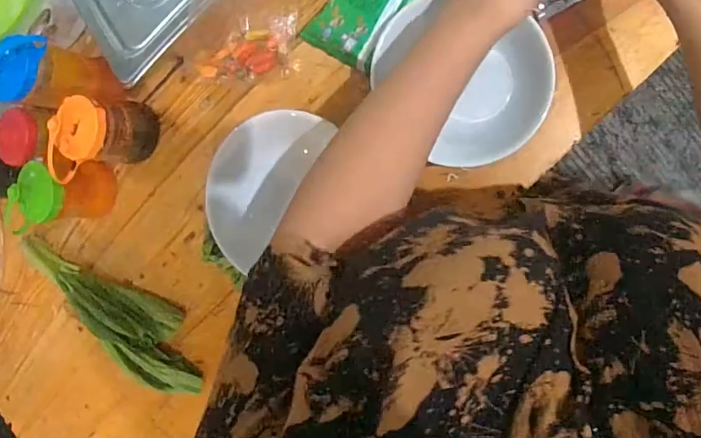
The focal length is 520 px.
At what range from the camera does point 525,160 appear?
0.48 meters

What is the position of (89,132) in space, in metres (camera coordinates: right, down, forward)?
(-0.248, -0.072, 0.439)

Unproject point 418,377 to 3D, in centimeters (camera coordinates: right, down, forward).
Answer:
(2.7, 6.9, 21.8)

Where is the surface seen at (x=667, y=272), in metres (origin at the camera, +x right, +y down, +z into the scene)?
(0.147, 0.029, 0.212)

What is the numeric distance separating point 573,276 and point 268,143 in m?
0.32

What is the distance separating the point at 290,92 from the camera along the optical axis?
1.678ft

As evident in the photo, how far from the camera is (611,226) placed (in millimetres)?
250

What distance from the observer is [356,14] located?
467mm

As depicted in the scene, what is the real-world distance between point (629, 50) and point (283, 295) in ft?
1.34

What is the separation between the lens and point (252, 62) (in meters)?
0.51

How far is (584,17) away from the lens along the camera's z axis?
17.88 inches

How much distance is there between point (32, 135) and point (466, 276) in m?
0.46

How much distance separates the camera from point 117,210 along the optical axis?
1.856ft

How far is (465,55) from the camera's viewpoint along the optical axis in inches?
14.41

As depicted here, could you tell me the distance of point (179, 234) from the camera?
0.56 meters
